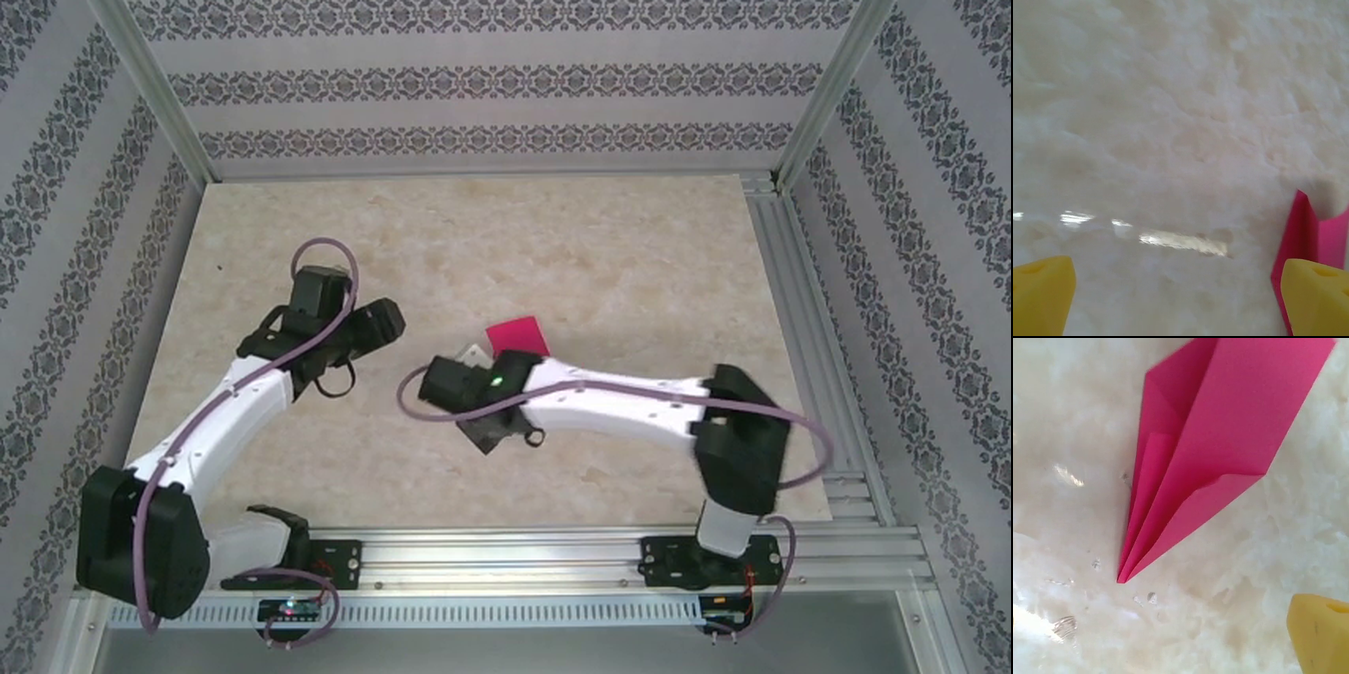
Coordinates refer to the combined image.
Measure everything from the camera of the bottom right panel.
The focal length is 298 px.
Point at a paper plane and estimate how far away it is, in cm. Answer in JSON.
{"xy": [1209, 440], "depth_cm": 18.6}
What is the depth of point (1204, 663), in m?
0.23
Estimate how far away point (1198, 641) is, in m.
0.22
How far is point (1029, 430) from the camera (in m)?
0.16
